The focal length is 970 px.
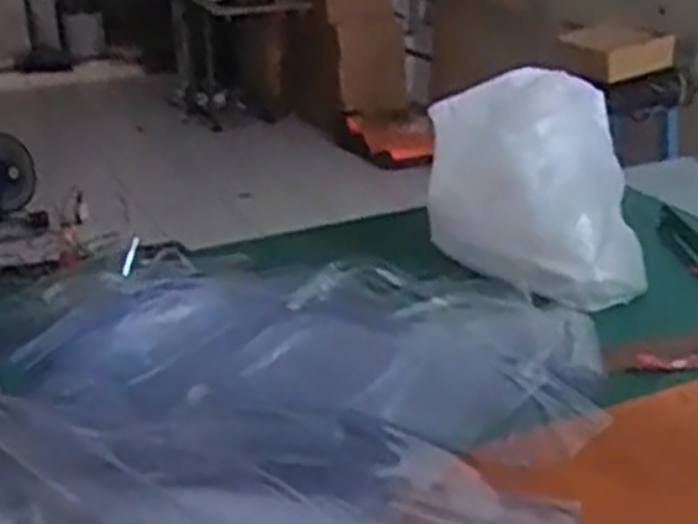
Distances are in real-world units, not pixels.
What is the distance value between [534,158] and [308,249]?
0.32 metres

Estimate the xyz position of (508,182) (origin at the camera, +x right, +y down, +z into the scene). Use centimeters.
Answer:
(16.4, -8.2, 100.2)

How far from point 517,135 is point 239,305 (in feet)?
1.17

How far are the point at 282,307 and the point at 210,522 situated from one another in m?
0.29

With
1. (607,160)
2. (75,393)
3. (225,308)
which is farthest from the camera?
(607,160)

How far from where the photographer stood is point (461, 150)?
101.5cm

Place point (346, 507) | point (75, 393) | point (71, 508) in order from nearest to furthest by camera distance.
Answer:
point (71, 508), point (346, 507), point (75, 393)

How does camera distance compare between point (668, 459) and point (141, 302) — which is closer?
point (668, 459)

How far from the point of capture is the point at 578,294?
0.97 meters

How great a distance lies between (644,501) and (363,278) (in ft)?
1.24

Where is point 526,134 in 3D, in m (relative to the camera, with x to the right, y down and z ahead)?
(0.188, -0.135, 1.029)

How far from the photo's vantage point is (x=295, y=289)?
2.969ft

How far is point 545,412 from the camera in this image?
0.78 metres

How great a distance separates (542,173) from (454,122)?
113 mm

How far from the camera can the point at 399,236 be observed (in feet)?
4.18

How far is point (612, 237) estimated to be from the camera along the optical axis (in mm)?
992

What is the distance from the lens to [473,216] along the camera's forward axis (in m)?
1.03

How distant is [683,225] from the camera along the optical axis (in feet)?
3.79

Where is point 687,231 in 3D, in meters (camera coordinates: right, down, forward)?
(0.399, -0.036, 1.148)

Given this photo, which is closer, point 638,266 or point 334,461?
point 334,461

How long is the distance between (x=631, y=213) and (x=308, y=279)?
0.47 metres

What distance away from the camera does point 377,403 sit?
0.77m

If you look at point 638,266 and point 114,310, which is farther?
point 638,266
